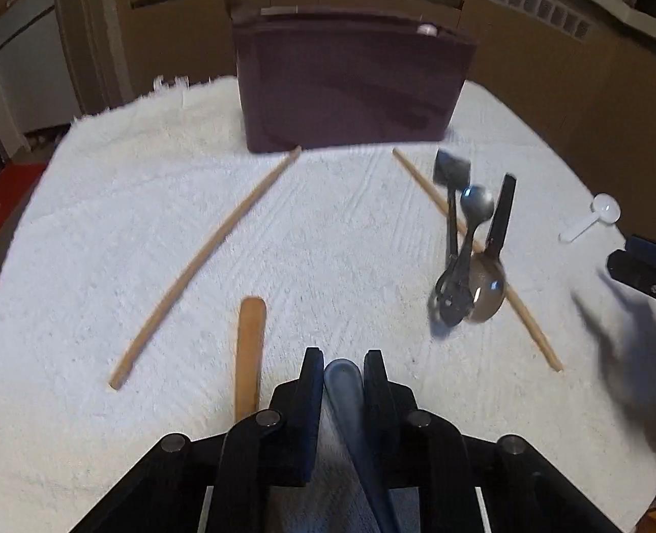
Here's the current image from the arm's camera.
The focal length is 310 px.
In terms of depth, which comes first from the camera: the blue plastic spoon seen at (347, 390) or the spot at (348, 273)? Answer: The blue plastic spoon seen at (347, 390).
From the camera, how far is the wooden spoon seen at (250, 349), in mm? Answer: Approx. 138 mm.
What depth would a depth sensor at the camera report for the spot at (487, 310), in mm? Answer: Approx. 162 mm.
Could you estimate how far the purple utensil bin seen at (347, 85) is from the camera, in mm? Answer: Approx. 195 mm.
How far away from the viewer does the spot at (205, 398) sit, in mm? Answer: Approx. 127 mm.
How long would a straight line from the blue plastic spoon seen at (347, 390) to the wooden spoon seen at (250, 349) be, in mm? Answer: Approx. 48 mm.
Depth reading at the black-handled utensil seen at (463, 258), in mm? Answer: Approx. 174 mm.
Let me check the distance from the black-handled utensil seen at (463, 258) to the purple utensil bin seen at (347, 85). Measure in mm. Answer: Approx. 142 mm.
